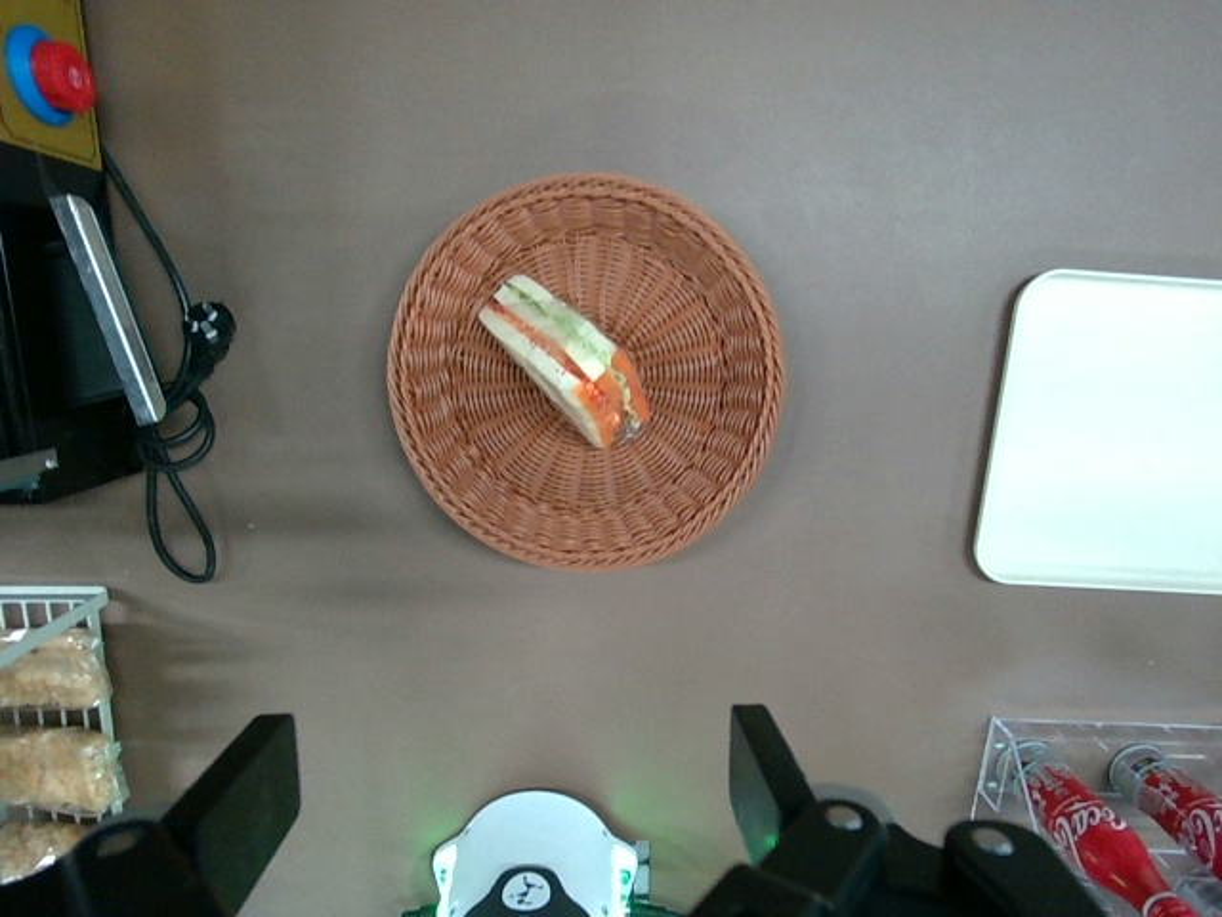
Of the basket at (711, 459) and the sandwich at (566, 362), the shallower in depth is the sandwich.
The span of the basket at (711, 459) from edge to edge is 292 millimetres.
